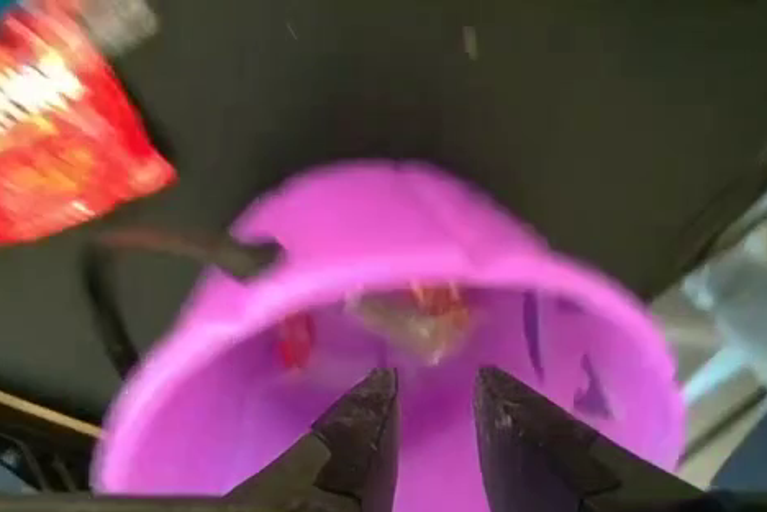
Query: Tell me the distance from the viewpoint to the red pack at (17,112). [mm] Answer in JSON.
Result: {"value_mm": 204}
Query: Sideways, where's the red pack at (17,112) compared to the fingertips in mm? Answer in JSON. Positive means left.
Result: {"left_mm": 157}
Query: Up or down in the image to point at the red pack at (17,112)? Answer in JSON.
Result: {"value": "up"}
